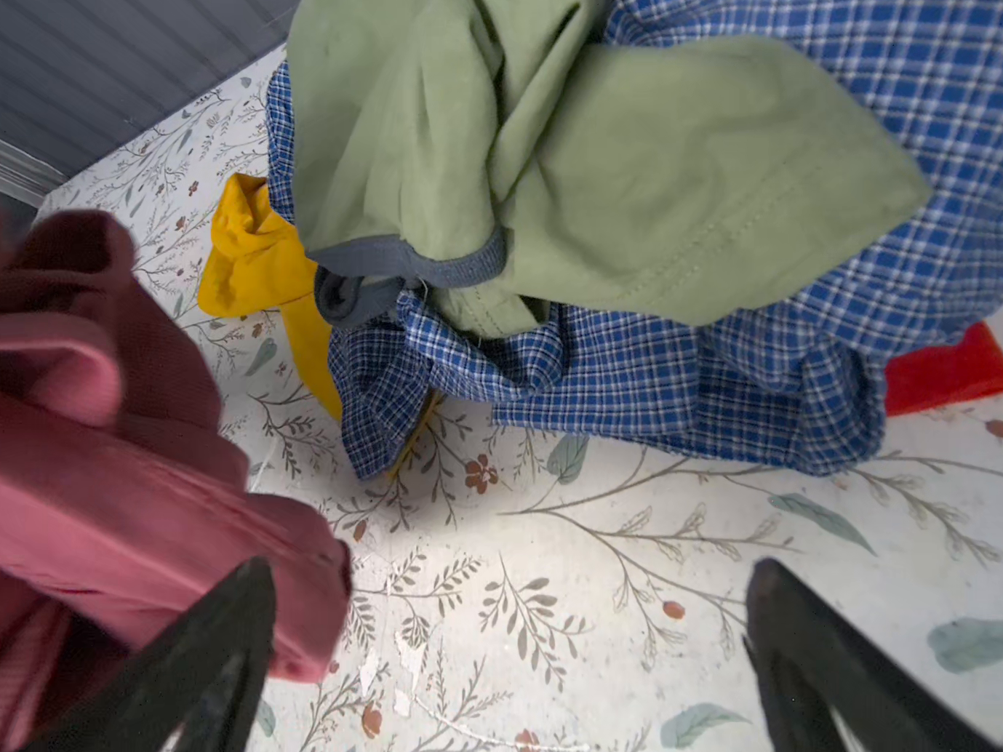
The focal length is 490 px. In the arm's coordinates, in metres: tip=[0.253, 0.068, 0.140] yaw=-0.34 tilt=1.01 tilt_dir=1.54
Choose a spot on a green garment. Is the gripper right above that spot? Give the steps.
Green garment: pixel (519, 166)
Going straight down, the gripper lands at: (653, 576)
Gap right in the image ≈ -0.002 m
Gap up in the image ≈ 0.112 m
Image right, in the arm's axes = (cos(yaw), sin(yaw)) = (cos(-0.34), sin(-0.34)) = (0.943, -0.333)
Image up, in the arm's axes = (-sin(yaw), cos(yaw)) = (0.333, 0.943)
Move = gap right × image right + gap up × image up = -0.002 × (0.943, -0.333) + 0.112 × (0.333, 0.943) = (0.035, 0.106) m
Goal = tip + move = (0.253, 0.068) + (0.035, 0.106) = (0.288, 0.174) m
Length of the move = √(0.035² + 0.106²) = 0.112 m
Lined up (within 0.02 m)? 0.112 ≥ 0.02, so no
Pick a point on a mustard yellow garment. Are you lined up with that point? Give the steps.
Mustard yellow garment: pixel (257, 272)
Going straight down, the gripper lands at: (653, 576)
Gap right in the image ≈ -0.268 m
Gap up in the image ≈ 0.196 m
Image right, in the arm's axes = (cos(yaw), sin(yaw)) = (cos(-0.34), sin(-0.34)) = (0.943, -0.333)
Image up, in the arm's axes = (-sin(yaw), cos(yaw)) = (0.333, 0.943)
Move = gap right × image right + gap up × image up = -0.268 × (0.943, -0.333) + 0.196 × (0.333, 0.943) = (-0.187, 0.274) m
Goal = tip + move = (0.253, 0.068) + (-0.187, 0.274) = (0.066, 0.342) m
Length of the move = √((-0.187)² + 0.274²) = 0.332 m
Lined up (within 0.02 m)? 0.332 ≥ 0.02, so no
